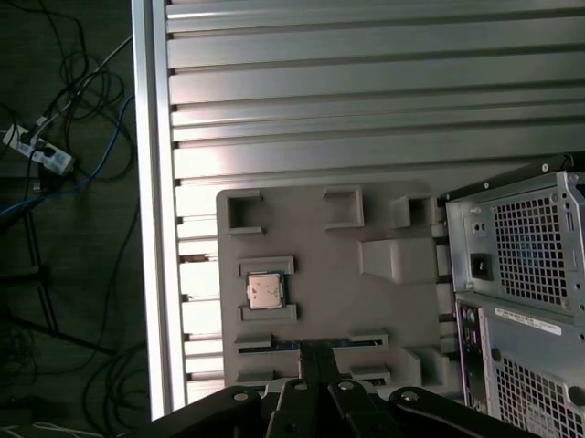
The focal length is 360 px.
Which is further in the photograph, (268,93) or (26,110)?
(26,110)

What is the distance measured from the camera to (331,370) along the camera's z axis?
130 millimetres

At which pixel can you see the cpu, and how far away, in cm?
[265, 291], 35.0 cm

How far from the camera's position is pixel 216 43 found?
1.262 feet

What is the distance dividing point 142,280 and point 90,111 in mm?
604

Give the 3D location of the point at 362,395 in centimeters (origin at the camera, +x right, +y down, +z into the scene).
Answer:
(2.1, 5.1, 10.7)

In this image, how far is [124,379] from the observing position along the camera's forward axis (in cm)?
118.0

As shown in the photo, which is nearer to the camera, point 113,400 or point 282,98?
point 282,98

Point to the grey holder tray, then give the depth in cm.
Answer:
(384, 301), 36.5 cm

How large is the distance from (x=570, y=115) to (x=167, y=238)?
0.449m

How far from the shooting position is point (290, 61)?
1.262 feet

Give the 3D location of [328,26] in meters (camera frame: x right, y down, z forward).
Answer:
(0.039, -0.214, 0.387)

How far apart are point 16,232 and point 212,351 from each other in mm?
1165

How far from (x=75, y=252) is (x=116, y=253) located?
13.8 centimetres

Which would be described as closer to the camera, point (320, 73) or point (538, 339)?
point (538, 339)

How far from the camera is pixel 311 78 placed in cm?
38.4

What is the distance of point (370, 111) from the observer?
0.383 metres

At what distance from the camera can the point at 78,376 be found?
1.178 metres

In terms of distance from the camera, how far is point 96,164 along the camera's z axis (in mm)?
1215
